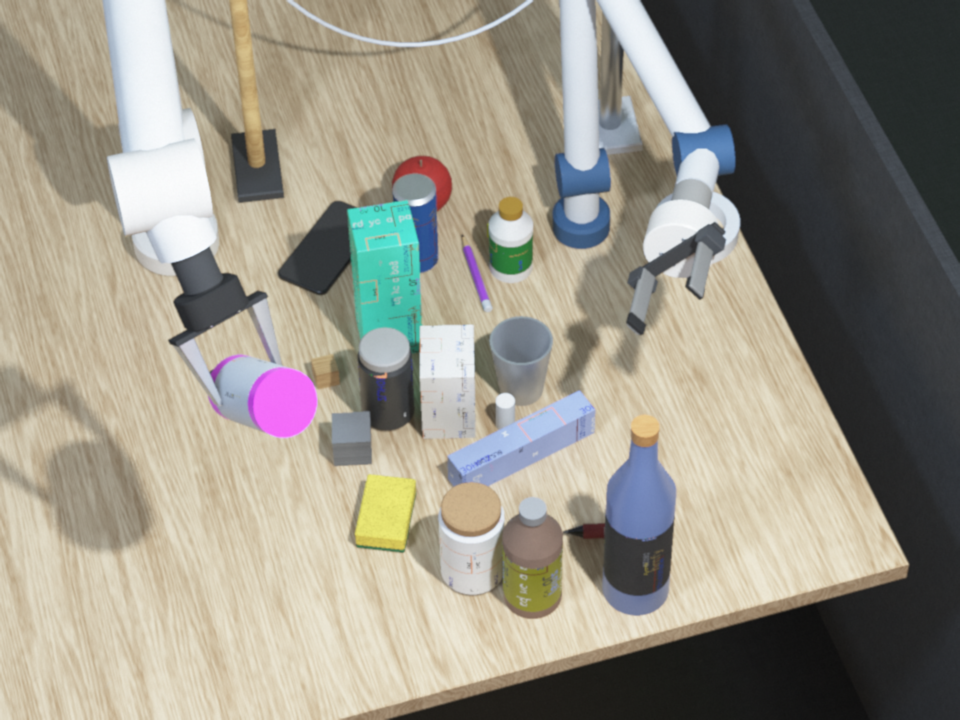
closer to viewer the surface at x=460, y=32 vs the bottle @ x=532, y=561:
The bottle @ x=532, y=561
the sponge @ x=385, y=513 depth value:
2.98m
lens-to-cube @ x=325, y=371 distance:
3.12m
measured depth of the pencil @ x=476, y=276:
3.23m
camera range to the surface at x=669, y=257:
2.82m
